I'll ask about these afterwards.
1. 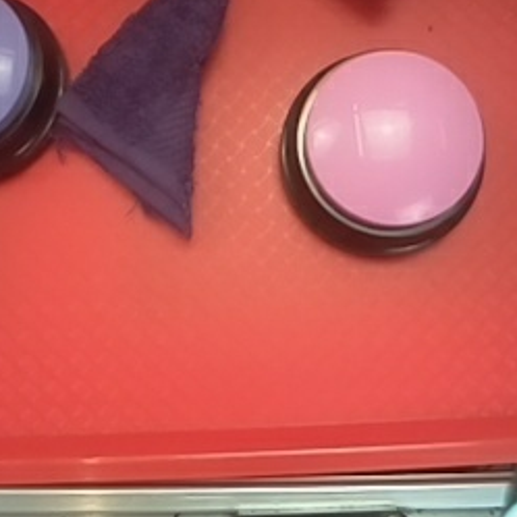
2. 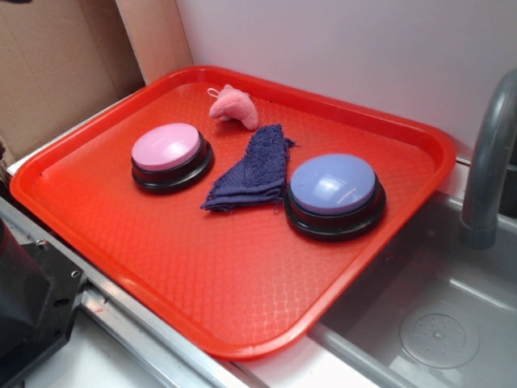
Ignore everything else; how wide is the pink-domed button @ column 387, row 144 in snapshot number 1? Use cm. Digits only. 7.6
